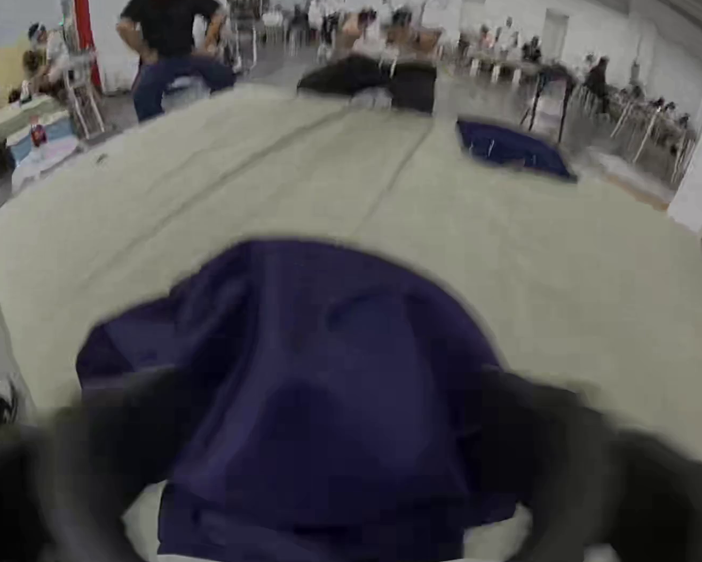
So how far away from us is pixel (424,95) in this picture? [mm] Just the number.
973
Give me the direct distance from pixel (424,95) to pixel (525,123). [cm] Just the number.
231.6
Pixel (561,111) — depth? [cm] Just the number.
209.0
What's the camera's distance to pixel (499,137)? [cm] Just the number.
70.6
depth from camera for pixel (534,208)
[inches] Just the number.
21.1
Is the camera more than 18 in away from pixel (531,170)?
yes
